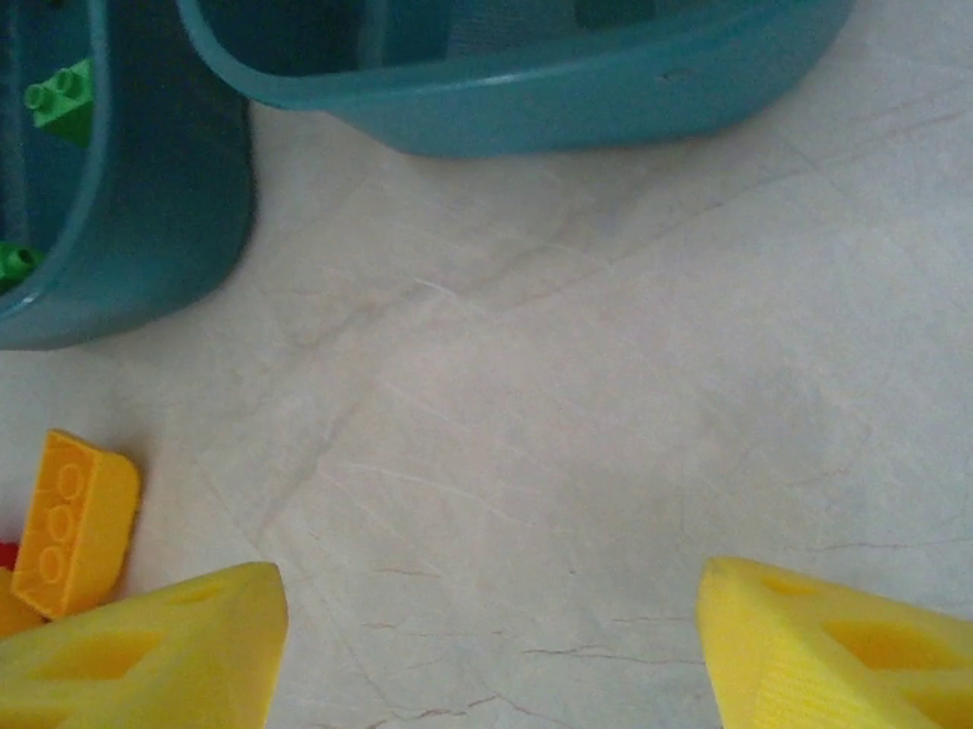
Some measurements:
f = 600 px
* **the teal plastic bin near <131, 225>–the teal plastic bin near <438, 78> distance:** 10.6cm.
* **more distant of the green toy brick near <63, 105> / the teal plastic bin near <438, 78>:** The green toy brick.
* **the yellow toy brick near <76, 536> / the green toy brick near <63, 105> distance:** 15.9cm.
